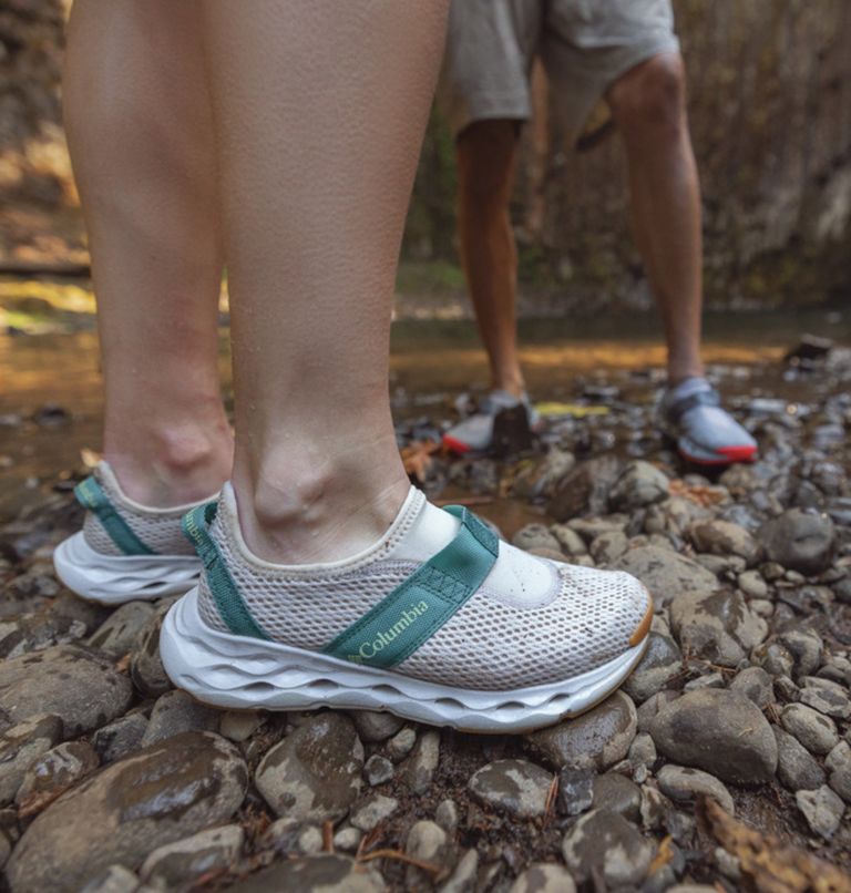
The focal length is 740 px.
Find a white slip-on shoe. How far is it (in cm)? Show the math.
Location: (406, 625)
Edge pixels: (166, 618), (645, 635)
Size in the image = sqrt((645 - 166)^2 + (635 - 618)^2) = 479 px
True size: about 26.5 cm
Depth = focal length * true size / size in the image = 740 * 26.5 / 479 = 40.9 cm
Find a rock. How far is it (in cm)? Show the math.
Location: (717, 736)
Edge pixels: (657, 715), (776, 758)
Size in the image = sqrt((776 - 657)^2 + (758 - 715)^2) = 127 px
True size: about 6.7 cm
Depth = focal length * true size / size in the image = 740 * 6.7 / 127 = 39.0 cm
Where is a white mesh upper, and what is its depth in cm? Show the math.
Location: (471, 635)
Edge pixels: (202, 578), (631, 632)
Size in the image = sqrt((631 - 202)^2 + (632 - 578)^2) = 432 px
True size: about 23.8 cm
Depth = focal length * true size / size in the image = 740 * 23.8 / 432 = 40.8 cm
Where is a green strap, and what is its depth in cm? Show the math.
Location: (422, 598)
Edge pixels: (351, 660), (493, 534)
Size in the image = sqrt((493 - 351)^2 + (660 - 534)^2) = 190 px
True size: about 10.4 cm
Depth = focal length * true size / size in the image = 740 * 10.4 / 190 = 40.5 cm
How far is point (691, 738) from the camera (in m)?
0.396
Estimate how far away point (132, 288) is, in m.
0.519
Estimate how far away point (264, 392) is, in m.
0.391
